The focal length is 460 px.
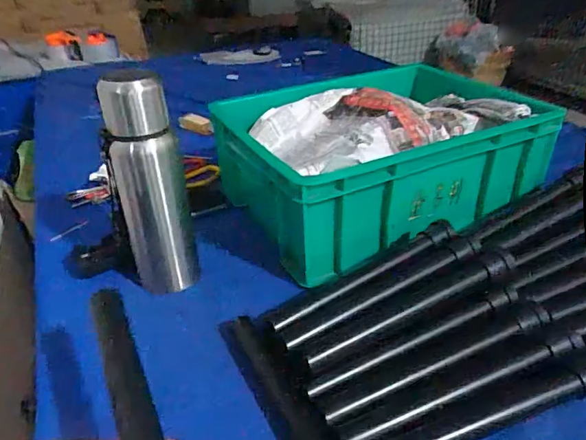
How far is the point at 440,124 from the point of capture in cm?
61.2

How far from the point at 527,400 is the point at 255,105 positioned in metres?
0.518

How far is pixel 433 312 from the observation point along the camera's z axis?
0.446 metres

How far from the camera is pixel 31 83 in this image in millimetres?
1348

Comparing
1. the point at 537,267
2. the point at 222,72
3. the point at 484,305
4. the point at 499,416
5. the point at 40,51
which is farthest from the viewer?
the point at 40,51

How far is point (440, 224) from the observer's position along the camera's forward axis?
0.537 metres

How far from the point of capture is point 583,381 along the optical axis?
1.265ft

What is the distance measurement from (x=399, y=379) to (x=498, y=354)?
9.7cm

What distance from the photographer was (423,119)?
23.74 inches

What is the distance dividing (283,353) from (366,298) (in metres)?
0.100

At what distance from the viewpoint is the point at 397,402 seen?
38.4 centimetres

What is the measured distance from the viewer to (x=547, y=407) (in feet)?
1.229

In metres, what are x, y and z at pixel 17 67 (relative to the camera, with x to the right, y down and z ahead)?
(-0.977, -0.540, 1.625)

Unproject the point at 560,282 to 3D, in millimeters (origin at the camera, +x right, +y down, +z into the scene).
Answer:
(292, 69, 500)

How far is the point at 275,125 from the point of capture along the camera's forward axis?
678 millimetres

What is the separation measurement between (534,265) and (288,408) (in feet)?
1.092

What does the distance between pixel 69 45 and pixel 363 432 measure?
5.308ft

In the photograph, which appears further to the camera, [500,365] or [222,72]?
[222,72]

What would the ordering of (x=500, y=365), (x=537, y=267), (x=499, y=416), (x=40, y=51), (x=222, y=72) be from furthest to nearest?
(x=40, y=51)
(x=222, y=72)
(x=537, y=267)
(x=500, y=365)
(x=499, y=416)

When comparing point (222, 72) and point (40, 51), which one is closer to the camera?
point (222, 72)

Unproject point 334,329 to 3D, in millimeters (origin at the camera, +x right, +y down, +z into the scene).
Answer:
(38, 102, 425)

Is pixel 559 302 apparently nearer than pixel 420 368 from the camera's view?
No

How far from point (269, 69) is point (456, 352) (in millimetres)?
1244
